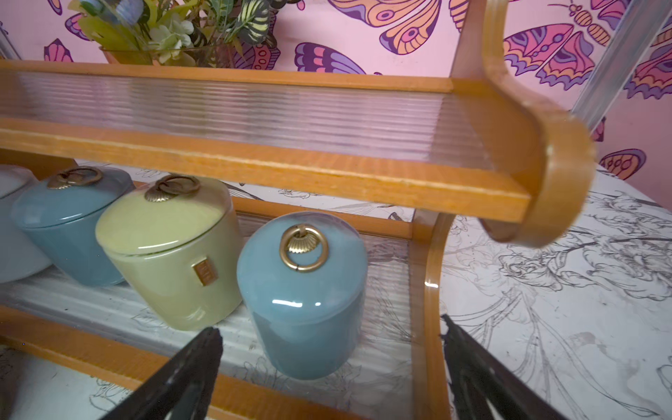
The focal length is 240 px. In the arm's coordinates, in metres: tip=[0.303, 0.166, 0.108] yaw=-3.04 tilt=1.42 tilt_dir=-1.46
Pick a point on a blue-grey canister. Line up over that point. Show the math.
Blue-grey canister: pixel (301, 291)
Spot straight below the gripper: below the image
Gap right in the image ≈ -0.015 m
Gap up in the image ≈ 0.026 m
Image right, in the arm's axes = (cos(yaw), sin(yaw)) = (cos(-3.04), sin(-3.04)) = (-0.995, -0.101)
Image up, in the arm's axes = (-sin(yaw), cos(yaw)) = (0.101, -0.995)
Move = gap right × image right + gap up × image up = -0.015 × (-0.995, -0.101) + 0.026 × (0.101, -0.995) = (0.018, -0.024) m
Goal = tip + move = (0.303, 0.166) + (0.018, -0.024) = (0.321, 0.142) m
Distance to move = √(0.018² + (-0.024)²) = 0.030 m
Lined up to begin with (within 0.02 m)? 0.030 ≥ 0.02, so no
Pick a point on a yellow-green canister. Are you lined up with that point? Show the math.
Yellow-green canister: pixel (170, 251)
Spot straight below the gripper: below the image
Gap right in the image ≈ -0.097 m
Gap up in the image ≈ 0.052 m
Image right, in the arm's axes = (cos(yaw), sin(yaw)) = (cos(-3.04), sin(-3.04)) = (-0.995, -0.101)
Image up, in the arm's axes = (-sin(yaw), cos(yaw)) = (0.101, -0.995)
Move = gap right × image right + gap up × image up = -0.097 × (-0.995, -0.101) + 0.052 × (0.101, -0.995) = (0.102, -0.042) m
Goal = tip + move = (0.303, 0.166) + (0.102, -0.042) = (0.405, 0.124) m
Distance to move = √(0.102² + (-0.042)²) = 0.110 m
Lined up (within 0.02 m)? 0.110 ≥ 0.02, so no
